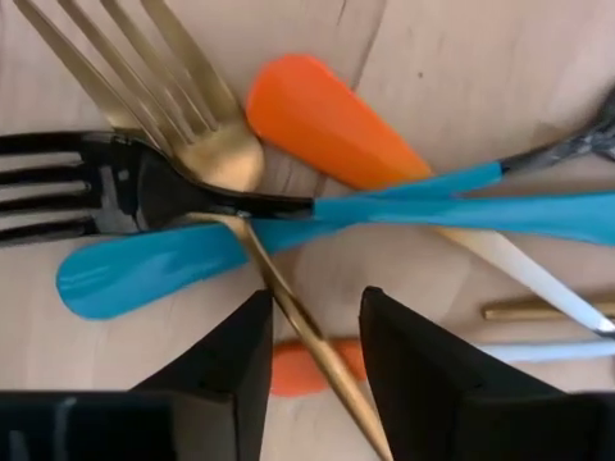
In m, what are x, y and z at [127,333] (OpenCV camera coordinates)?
(-0.050, 0.029, 0.111)

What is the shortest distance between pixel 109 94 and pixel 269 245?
0.051 meters

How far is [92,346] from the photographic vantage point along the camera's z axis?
0.365 feet

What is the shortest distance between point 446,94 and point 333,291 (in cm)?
5.7

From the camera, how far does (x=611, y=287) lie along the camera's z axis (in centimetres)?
12.4

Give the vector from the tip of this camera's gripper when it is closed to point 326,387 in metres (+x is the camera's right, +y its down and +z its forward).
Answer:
(0.002, 0.028, 0.015)

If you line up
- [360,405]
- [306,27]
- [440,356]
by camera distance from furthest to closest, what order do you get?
[360,405] → [306,27] → [440,356]

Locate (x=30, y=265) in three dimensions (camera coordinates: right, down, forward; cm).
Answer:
(-7.1, 0.9, 10.1)

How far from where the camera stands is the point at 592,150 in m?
0.109

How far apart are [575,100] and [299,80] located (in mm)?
69

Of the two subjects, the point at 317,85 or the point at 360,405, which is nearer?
the point at 317,85

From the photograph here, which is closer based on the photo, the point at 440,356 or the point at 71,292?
the point at 440,356

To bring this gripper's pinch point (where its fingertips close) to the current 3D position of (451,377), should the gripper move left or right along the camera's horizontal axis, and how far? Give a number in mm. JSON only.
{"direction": "right", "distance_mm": 18}

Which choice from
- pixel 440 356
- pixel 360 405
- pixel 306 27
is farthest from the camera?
pixel 360 405

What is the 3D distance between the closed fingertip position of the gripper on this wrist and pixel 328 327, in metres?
0.012

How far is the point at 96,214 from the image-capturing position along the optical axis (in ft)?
0.320

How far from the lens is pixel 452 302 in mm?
120

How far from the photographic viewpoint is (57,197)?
96 mm

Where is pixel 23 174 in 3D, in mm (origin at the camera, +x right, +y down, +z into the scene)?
(-67, -13, 93)

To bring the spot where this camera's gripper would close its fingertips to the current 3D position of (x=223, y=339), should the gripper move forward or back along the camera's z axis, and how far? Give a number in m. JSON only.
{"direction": "back", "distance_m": 0.036}

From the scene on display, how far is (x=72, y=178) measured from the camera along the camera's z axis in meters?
0.094

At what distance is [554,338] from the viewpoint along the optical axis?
0.126 metres

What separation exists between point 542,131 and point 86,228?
0.116m

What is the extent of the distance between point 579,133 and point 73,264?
0.130 meters

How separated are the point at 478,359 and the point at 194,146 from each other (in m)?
0.074

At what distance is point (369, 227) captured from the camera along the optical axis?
0.110m
